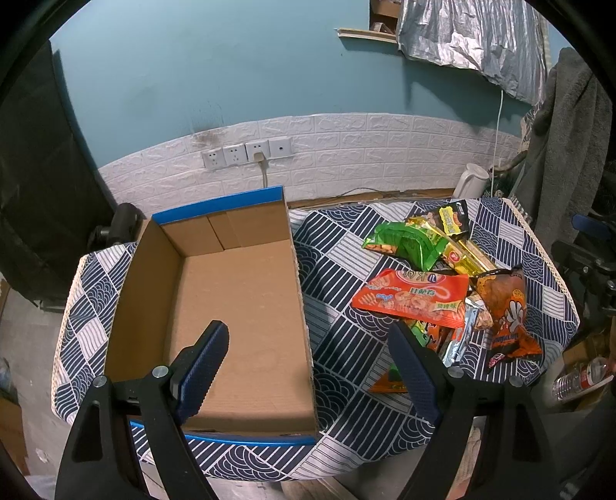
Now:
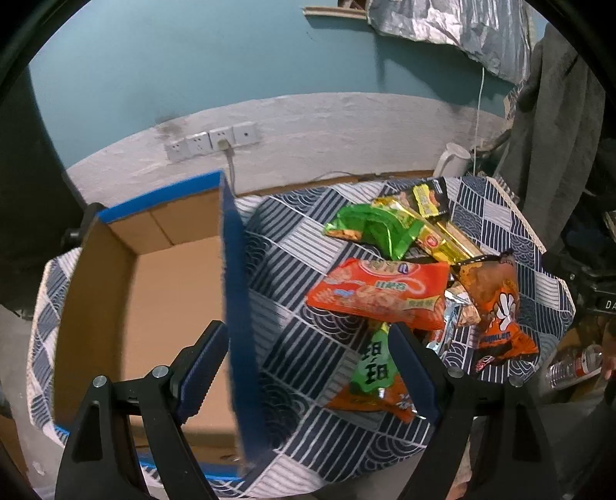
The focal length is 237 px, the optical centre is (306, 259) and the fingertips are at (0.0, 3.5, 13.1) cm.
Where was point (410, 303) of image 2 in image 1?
[438, 306]
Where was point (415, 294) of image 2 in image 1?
[442, 299]
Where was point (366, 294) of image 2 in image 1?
[403, 298]
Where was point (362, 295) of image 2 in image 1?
[400, 298]
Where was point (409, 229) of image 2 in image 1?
[436, 245]
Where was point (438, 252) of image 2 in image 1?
[459, 266]
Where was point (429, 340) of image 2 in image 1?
[452, 337]
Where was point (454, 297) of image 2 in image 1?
[472, 303]
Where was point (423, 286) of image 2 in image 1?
[448, 292]
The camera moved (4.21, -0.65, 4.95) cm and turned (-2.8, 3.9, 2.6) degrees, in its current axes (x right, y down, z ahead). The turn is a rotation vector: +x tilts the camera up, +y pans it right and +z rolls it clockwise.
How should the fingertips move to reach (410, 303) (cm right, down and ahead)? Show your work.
Match in image 1: (438, 306)
Lens distortion: too large to triangulate
Estimated depth ≈ 21.2 cm
Right of the camera ≈ 10.1 cm
Down from the camera ≈ 4.3 cm
From the fingertips = (right, down, depth) - fingertips = (10.1, 4.3, 21.2) - (0.0, 3.5, 13.1) = (10.1, 0.8, 8.1) cm
Between the fingers? no
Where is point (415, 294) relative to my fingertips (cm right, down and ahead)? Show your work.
Match in image 1: (442, 299)
Lens distortion: too large to triangulate
Estimated depth ≈ 21.7 cm
Right of the camera ≈ 11.0 cm
Down from the camera ≈ 3.5 cm
From the fingertips = (right, down, depth) - fingertips = (11.0, 3.5, 21.7) - (0.0, 3.5, 13.1) = (11.0, 0.0, 8.6) cm
Between the fingers? no
